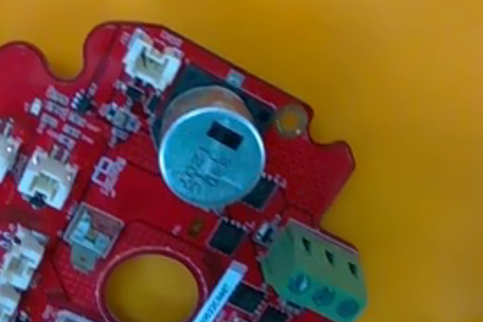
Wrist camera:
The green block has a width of 1.9 cm.
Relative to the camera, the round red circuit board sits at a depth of 13.0 cm.
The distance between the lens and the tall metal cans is 10.4 cm.
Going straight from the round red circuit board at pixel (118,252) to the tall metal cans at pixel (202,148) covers 3.4 cm.
